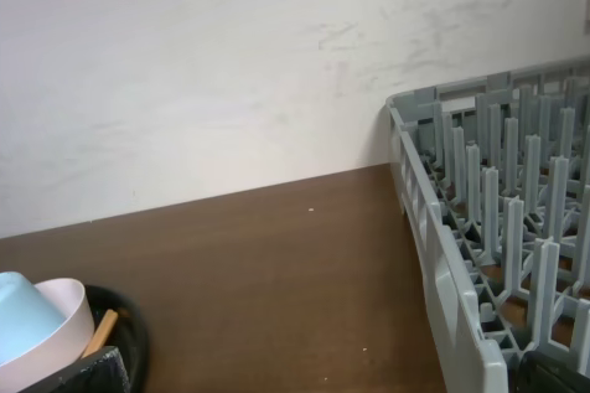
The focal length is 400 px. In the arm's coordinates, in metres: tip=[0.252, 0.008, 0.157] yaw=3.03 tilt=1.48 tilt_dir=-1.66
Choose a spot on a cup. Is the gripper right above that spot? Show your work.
Cup: pixel (5, 316)
Where the gripper would land: below the picture
Error right in the picture ≈ -0.277 m
Error up in the picture ≈ 0.173 m
Picture right, in the arm's axes = (cos(yaw), sin(yaw)) = (cos(3.03), sin(3.03)) = (-0.994, 0.111)
Picture up, in the arm's axes = (-sin(yaw), cos(yaw)) = (-0.111, -0.994)
Move = error right × picture right + error up × picture up = -0.277 × (-0.994, 0.111) + 0.173 × (-0.111, -0.994) = (0.256, -0.203) m
New position = tip + move = (0.252, 0.008) + (0.256, -0.203) = (0.508, -0.195) m
Length of the move = √(0.256² + (-0.203)²) = 0.327 m
Lined up (within 0.02 m)? 0.327 ≥ 0.02, so no
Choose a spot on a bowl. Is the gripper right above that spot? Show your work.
Bowl: pixel (0, 379)
Where the gripper would land: below the picture
Error right in the picture ≈ -0.285 m
Error up in the picture ≈ 0.144 m
Picture right, in the arm's axes = (cos(yaw), sin(yaw)) = (cos(3.03), sin(3.03)) = (-0.994, 0.111)
Picture up, in the arm's axes = (-sin(yaw), cos(yaw)) = (-0.111, -0.994)
Move = error right × picture right + error up × picture up = -0.285 × (-0.994, 0.111) + 0.144 × (-0.111, -0.994) = (0.267, -0.175) m
New position = tip + move = (0.252, 0.008) + (0.267, -0.175) = (0.519, -0.167) m
Length of the move = √(0.267² + (-0.175)²) = 0.319 m
Lined up (within 0.02 m)? 0.319 ≥ 0.02, so no
